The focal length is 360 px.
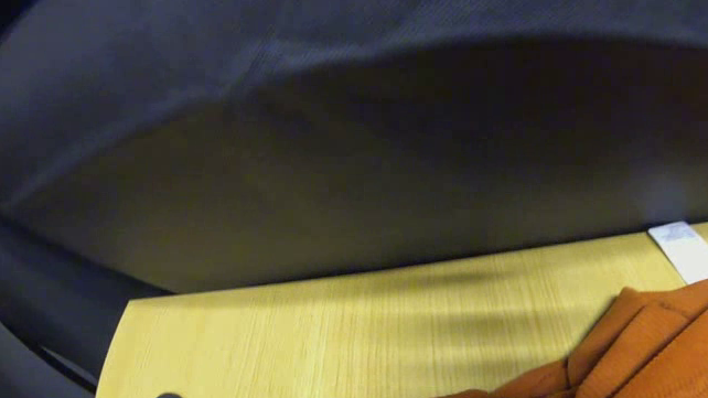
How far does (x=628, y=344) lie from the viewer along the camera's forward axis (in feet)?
0.352

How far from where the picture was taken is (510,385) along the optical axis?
0.424 ft

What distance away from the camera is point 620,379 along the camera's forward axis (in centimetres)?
9.8

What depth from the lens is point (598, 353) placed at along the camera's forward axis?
0.388 ft

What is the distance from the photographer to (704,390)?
0.072 m

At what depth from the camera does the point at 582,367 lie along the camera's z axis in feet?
0.385

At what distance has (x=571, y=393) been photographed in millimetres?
108

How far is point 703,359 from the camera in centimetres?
8.2
